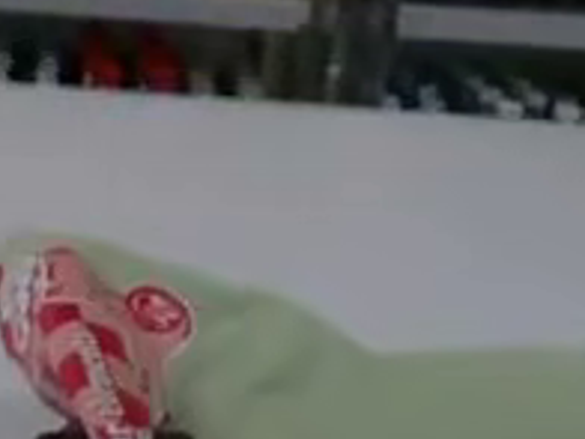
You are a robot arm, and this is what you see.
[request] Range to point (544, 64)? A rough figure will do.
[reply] 167 centimeters from the camera.
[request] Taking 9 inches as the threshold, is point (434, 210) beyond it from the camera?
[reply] Yes.
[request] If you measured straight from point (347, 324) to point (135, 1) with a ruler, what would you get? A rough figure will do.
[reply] Somewhere around 95 centimeters.
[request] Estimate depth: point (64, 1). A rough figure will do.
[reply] About 123 centimeters.
